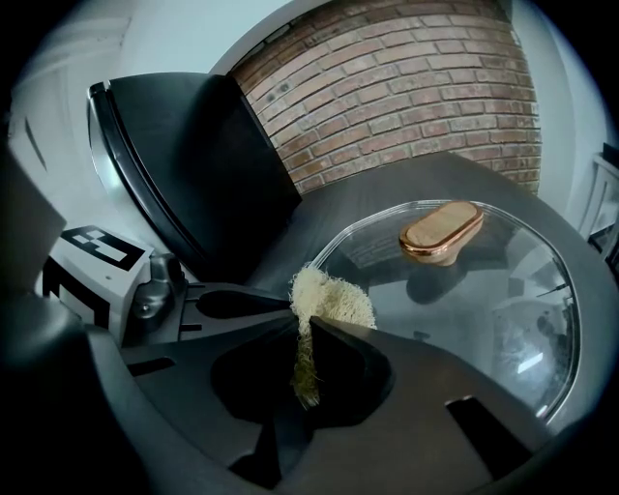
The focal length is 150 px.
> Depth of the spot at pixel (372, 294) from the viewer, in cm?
roughly 14.1 centimetres
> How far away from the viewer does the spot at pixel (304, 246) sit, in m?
roughly 0.288 metres
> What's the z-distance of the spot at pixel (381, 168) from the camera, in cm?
roughly 47.6 centimetres
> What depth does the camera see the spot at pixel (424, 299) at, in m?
roughly 0.108 metres
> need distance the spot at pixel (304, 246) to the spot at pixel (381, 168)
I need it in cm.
roughly 44.2 centimetres
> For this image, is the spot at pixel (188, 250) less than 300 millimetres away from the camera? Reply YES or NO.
YES
